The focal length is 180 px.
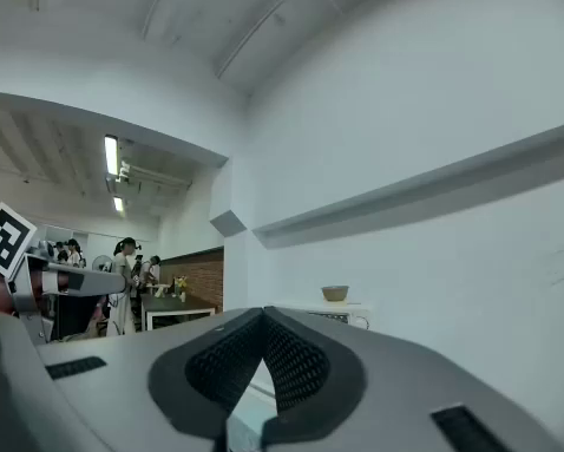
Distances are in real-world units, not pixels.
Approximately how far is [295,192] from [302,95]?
836mm

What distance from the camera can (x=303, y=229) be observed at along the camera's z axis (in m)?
1.197

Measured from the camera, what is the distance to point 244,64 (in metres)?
1.544

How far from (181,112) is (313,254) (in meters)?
1.612

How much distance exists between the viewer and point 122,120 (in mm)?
929

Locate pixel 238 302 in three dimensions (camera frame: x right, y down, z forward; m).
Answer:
(-0.332, 0.608, 1.317)

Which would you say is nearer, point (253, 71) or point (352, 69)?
point (352, 69)

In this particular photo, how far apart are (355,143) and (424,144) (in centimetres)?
34.0

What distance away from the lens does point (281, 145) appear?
1.288m

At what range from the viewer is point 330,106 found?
1.005 m

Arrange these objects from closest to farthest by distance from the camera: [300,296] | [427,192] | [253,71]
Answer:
[427,192] → [300,296] → [253,71]

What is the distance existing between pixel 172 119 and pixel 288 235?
1.370m

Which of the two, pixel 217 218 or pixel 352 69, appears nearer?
pixel 352 69

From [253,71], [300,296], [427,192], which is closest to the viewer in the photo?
[427,192]

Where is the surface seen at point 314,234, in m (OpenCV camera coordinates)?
(0.207, 0.053, 1.130)

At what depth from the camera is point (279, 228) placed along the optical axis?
1.349m

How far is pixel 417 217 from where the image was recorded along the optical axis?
73.1cm

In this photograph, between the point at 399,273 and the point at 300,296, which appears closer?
the point at 399,273

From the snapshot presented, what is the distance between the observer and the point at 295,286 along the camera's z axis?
1171 millimetres

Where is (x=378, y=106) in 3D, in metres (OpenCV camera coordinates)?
(0.521, -0.622, 0.782)

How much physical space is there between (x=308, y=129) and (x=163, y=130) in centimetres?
113.2

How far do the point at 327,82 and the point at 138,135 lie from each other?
1546 mm

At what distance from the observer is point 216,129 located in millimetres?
1498
